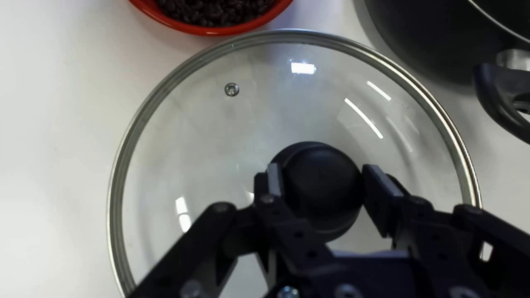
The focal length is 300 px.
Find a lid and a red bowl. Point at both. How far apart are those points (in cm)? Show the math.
Lid: at (286, 87), depth ≈ 23.9 cm
Red bowl: at (271, 13), depth ≈ 23.6 cm
Gap across the image ≈ 5.8 cm
Depth gap = 23.9 - 23.6 = 0.3 cm
Straight-line distance = √(gap across the image² + depth gap²) = √(5.8² + 0.3²) = 5.8 cm
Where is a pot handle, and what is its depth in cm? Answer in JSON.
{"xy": [501, 82], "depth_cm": 20.4}
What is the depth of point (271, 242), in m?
0.106
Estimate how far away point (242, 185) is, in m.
0.225
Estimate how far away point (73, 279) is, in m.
0.244
